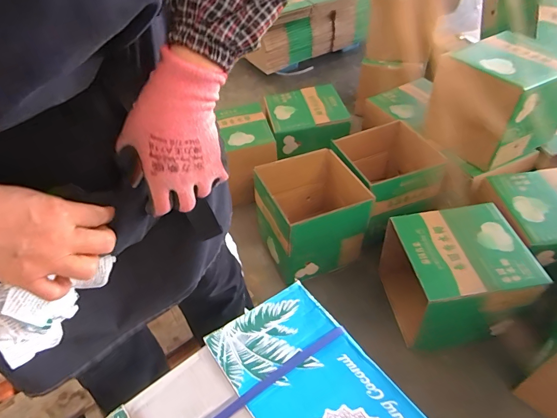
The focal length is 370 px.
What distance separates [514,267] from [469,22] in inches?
79.16

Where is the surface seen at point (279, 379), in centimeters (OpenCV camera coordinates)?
(0.0, 21.2, 46.1)

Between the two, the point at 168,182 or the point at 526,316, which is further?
the point at 526,316

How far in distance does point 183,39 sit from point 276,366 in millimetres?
387

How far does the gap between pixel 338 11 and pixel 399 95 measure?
0.761 m

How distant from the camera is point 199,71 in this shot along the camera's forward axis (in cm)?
30.3

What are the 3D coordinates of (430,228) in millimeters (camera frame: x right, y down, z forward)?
(406, 53, 1005)

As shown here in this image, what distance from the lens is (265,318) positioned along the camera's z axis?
516 mm

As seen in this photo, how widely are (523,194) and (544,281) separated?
0.309m

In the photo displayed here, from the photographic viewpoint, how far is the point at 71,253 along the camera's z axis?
310 mm

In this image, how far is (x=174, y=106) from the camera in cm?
30.8

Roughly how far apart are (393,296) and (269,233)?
428mm

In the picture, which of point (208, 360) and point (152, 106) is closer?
point (152, 106)

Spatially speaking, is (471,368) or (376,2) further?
(376,2)

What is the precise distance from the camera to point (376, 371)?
18.55 inches

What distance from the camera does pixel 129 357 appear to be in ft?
2.129

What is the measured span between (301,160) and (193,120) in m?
1.030

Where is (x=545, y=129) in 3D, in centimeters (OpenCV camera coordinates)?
(89.2, -26.4, 126.3)

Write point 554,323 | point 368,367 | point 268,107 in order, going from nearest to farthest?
point 368,367, point 554,323, point 268,107

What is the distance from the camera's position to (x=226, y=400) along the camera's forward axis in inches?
17.74

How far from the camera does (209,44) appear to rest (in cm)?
29.9

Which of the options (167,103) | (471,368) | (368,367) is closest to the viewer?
(167,103)

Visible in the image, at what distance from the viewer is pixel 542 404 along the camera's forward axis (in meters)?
0.902
